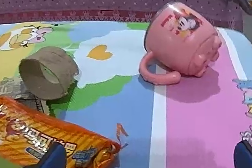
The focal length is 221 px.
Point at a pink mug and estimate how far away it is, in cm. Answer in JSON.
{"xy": [180, 46], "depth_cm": 23.5}
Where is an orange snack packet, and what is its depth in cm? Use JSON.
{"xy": [41, 131], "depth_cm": 17.2}
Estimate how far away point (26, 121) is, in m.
0.174
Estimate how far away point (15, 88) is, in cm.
21.8
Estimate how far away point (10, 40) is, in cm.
32.2
